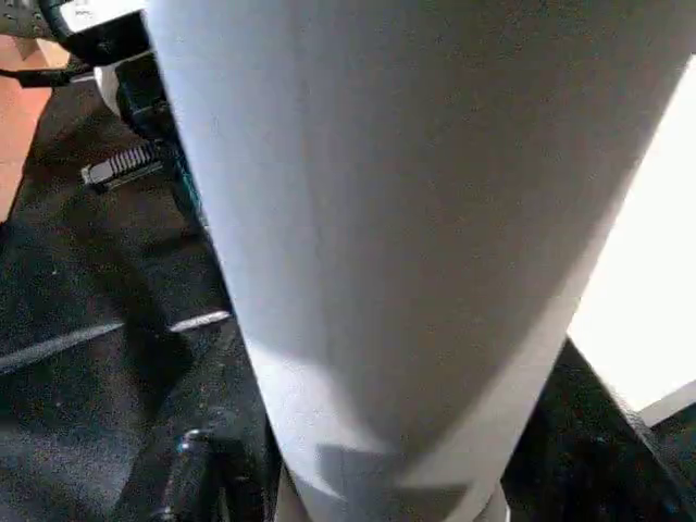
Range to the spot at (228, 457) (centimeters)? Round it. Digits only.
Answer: 7
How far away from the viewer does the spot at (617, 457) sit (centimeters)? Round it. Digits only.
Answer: 6
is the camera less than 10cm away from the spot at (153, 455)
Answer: Yes
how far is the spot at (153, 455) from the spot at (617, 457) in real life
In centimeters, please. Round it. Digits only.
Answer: 7
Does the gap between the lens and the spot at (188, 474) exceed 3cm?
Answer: Yes
